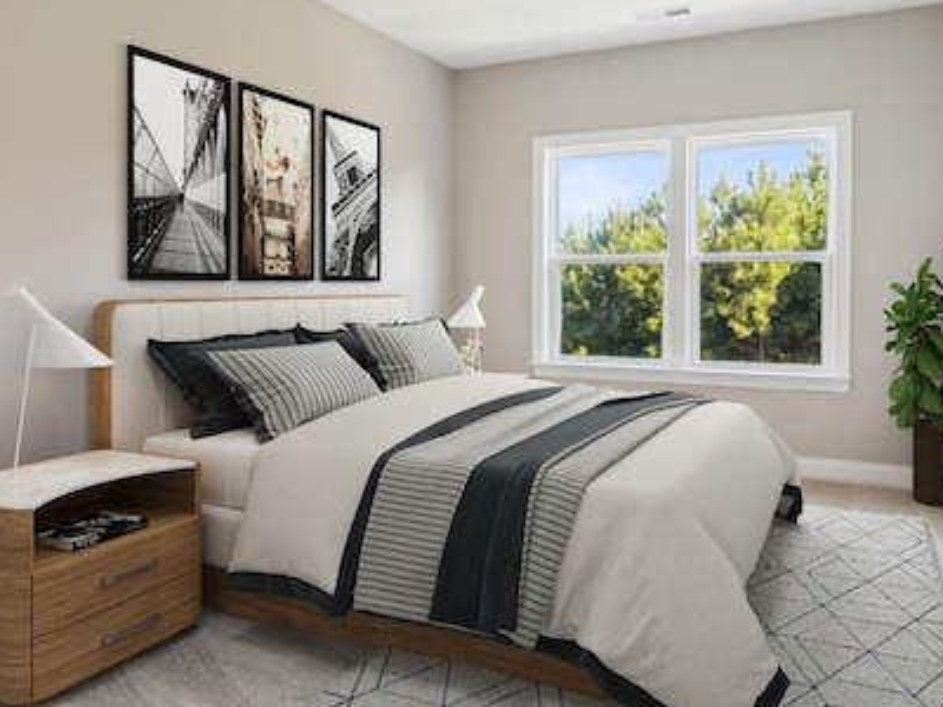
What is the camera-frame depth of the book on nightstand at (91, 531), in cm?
229.3
